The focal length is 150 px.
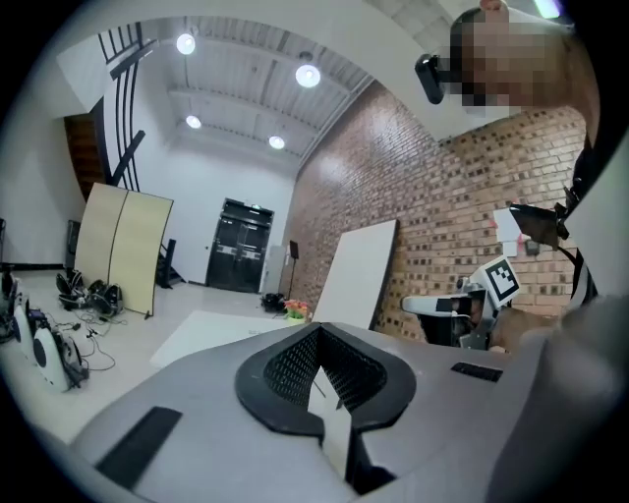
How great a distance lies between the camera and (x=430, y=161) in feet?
3.604

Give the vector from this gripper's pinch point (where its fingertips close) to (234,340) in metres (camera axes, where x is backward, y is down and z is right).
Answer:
(-0.483, 0.386, -0.405)

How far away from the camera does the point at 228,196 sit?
493.4 centimetres

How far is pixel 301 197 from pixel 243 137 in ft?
13.392

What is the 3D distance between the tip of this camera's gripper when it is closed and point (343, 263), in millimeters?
1725

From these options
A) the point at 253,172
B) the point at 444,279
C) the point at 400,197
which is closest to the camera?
the point at 444,279

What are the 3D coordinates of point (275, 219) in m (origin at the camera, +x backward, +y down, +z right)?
(-5.854, -1.212, -1.689)

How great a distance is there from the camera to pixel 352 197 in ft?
7.172

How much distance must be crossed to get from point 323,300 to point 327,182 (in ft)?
8.297

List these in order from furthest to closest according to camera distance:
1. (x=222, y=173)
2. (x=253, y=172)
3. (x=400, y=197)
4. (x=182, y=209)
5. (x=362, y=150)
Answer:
(x=253, y=172) > (x=222, y=173) > (x=182, y=209) > (x=362, y=150) > (x=400, y=197)

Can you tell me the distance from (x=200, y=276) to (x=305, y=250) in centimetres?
400.7

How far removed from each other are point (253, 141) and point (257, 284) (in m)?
6.020

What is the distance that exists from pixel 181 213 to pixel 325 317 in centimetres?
577.5

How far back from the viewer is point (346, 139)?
2768 millimetres

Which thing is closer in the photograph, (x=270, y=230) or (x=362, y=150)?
(x=362, y=150)

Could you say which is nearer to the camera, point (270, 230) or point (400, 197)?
point (400, 197)

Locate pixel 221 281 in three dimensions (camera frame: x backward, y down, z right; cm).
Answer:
(-474.9, 116.3, -343.8)

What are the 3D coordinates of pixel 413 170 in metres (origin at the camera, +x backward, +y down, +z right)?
(-1.281, -0.822, 0.998)

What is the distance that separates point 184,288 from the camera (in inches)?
135.85

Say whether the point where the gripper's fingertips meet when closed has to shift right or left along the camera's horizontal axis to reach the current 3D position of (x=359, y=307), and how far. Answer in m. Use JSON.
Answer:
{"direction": "right", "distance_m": 0.377}

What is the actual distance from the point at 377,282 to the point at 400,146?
1.633 meters

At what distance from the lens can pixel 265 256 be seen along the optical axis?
561.8cm

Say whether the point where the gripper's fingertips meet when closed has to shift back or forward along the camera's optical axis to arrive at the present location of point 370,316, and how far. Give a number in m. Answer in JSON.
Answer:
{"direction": "forward", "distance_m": 1.026}

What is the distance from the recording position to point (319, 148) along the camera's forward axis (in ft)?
14.111

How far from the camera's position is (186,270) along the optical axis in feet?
13.479

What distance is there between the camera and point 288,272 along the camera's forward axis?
425.0cm
